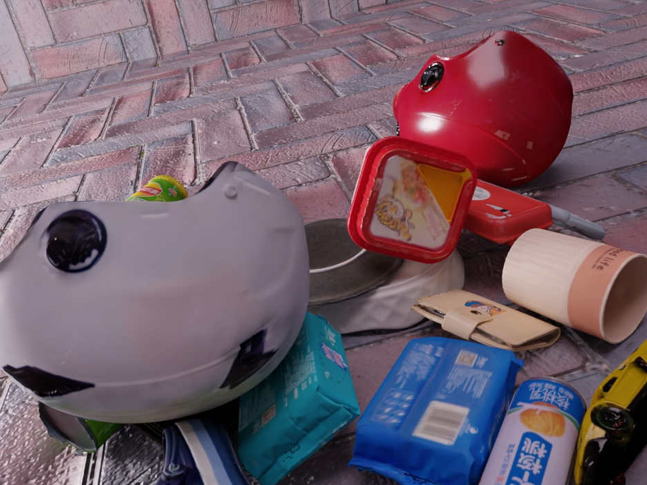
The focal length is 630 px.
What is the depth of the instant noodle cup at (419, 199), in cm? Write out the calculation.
Endpoints: (426, 144), (393, 256)
True size ≈ 12.3 cm
Size in pixels = √((426 − 393)² + (256 − 144)²) = 117 px
Depth = focal length × true size / size in pixels = 630 × 12.3 / 117 = 66.2 cm
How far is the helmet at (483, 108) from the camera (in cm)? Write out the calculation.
Endpoints: (422, 66), (565, 142)
True size ≈ 21.3 cm
Size in pixels = √((565 − 422)² + (142 − 66)²) = 162 px
Depth = focal length × true size / size in pixels = 630 × 21.3 / 162 = 82.8 cm
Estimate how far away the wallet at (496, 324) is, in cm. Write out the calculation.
Endpoints: (420, 298), (547, 346)
True size ≈ 12.8 cm
Size in pixels = √((547 − 420)² + (346 − 298)²) = 136 px
Depth = focal length × true size / size in pixels = 630 × 12.8 / 136 = 59.3 cm
